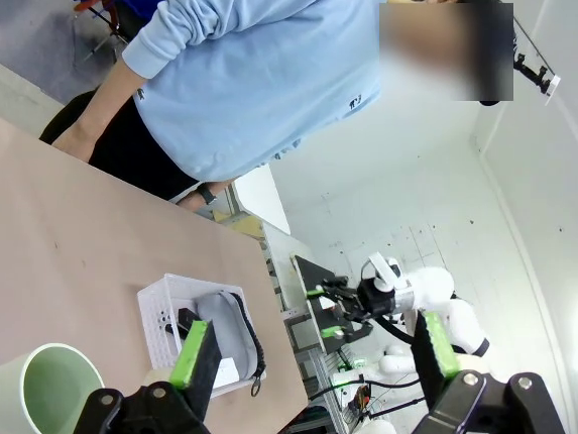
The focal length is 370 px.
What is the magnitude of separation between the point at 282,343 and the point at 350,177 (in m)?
2.45

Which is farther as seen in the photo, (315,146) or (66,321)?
(315,146)

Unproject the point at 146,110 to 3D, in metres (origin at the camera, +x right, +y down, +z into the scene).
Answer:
(-0.277, -0.207, 0.655)

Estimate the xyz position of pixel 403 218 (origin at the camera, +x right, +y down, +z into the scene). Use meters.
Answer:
(1.041, 0.015, 3.199)

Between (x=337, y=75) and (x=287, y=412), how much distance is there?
0.86 m

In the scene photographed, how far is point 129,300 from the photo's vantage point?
0.55 meters

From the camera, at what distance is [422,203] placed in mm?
3186

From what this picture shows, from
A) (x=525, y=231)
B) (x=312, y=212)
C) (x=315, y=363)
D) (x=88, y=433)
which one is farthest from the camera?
(x=312, y=212)

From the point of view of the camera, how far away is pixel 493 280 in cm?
276.1

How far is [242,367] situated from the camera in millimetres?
682

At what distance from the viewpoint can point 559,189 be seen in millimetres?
2140

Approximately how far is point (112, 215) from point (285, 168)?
2.51 meters

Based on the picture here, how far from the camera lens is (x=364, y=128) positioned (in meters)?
2.85

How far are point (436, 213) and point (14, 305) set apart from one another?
10.609ft

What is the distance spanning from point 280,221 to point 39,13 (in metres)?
1.92

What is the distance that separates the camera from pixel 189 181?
2.771ft

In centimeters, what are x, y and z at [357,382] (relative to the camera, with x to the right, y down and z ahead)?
(37.9, 91.2, 185.7)

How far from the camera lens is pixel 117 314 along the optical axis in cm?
51.4

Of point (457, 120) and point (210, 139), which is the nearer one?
point (210, 139)

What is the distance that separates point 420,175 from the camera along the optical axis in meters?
3.27

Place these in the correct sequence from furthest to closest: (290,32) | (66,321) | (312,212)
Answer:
(312,212), (290,32), (66,321)

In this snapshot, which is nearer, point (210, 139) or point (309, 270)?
point (210, 139)

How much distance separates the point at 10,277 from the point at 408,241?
122.46 inches
